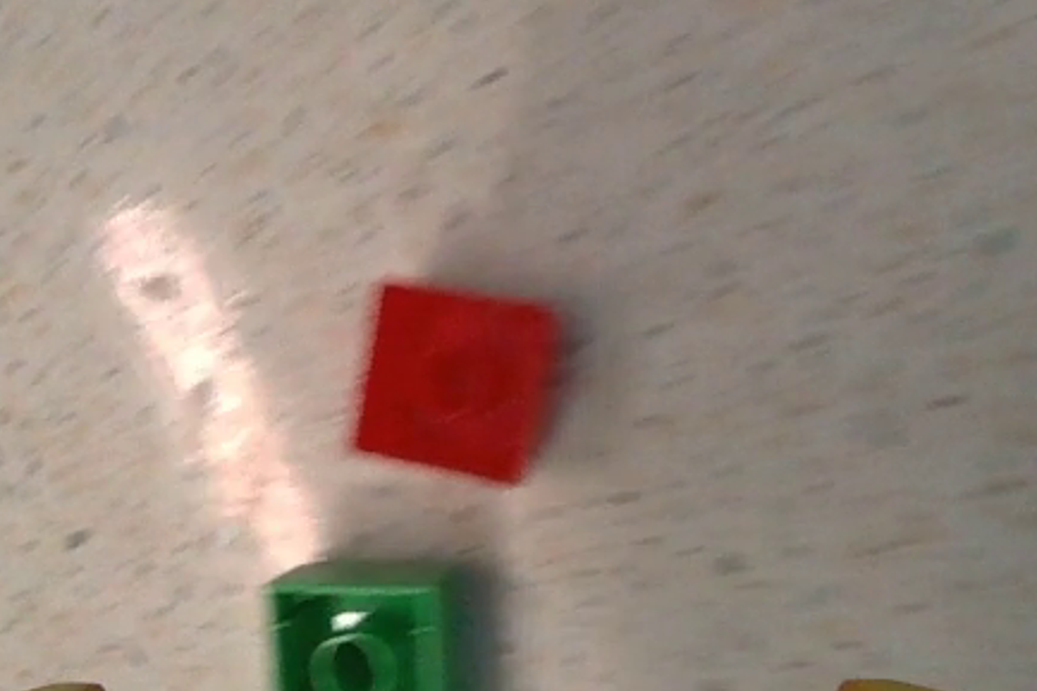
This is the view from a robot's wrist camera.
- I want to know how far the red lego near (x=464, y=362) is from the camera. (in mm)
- Roughly 163 mm
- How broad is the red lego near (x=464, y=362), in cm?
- Roughly 3.2 cm
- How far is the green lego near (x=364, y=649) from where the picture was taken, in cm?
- Roughly 17.4 cm
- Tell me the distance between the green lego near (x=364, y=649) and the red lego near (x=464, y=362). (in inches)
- Roughly 2.3 in
